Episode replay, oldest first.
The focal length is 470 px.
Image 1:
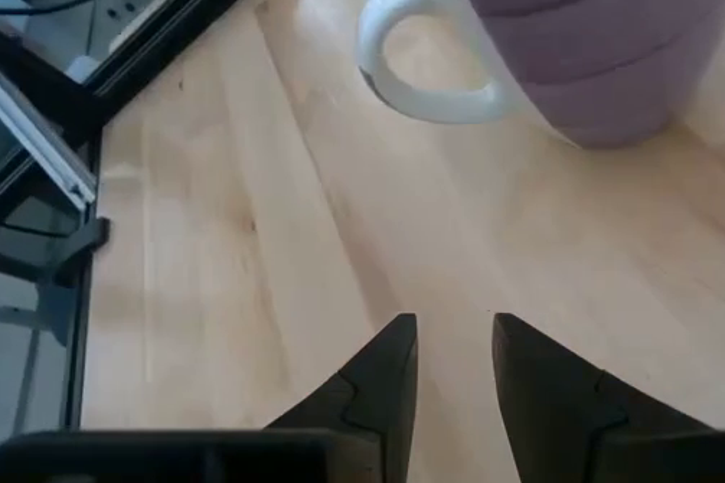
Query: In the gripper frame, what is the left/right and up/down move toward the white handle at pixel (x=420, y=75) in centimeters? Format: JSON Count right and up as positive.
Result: {"right_cm": -1.0, "up_cm": 5.6}
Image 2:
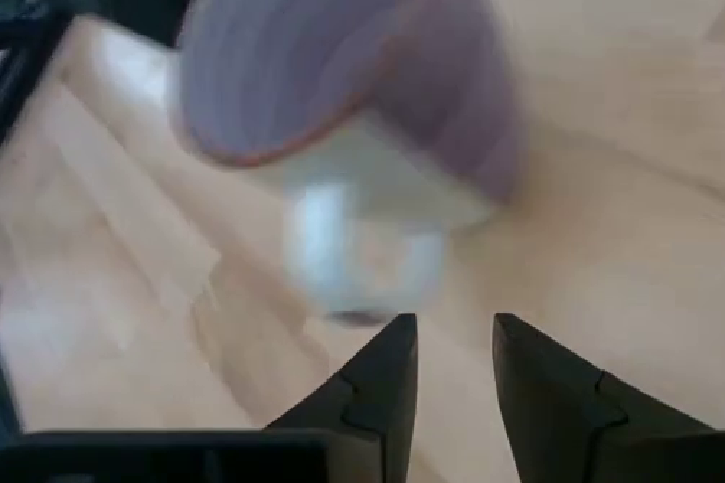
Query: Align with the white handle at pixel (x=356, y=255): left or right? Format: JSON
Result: {"estimate": "left"}
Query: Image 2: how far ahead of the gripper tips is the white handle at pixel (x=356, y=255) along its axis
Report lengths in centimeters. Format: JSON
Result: {"estimate_cm": 10.5}
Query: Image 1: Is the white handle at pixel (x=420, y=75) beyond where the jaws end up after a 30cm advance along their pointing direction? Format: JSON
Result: {"estimate": false}
